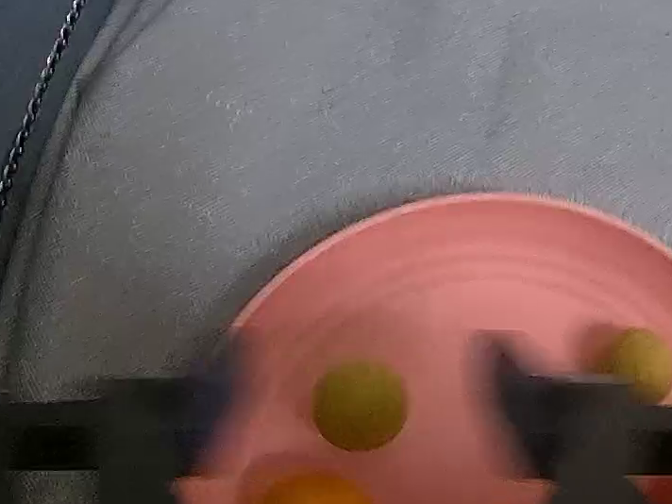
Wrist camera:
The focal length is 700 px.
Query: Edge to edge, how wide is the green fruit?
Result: 2.8 centimetres
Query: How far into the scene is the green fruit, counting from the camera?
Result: 19.4 centimetres
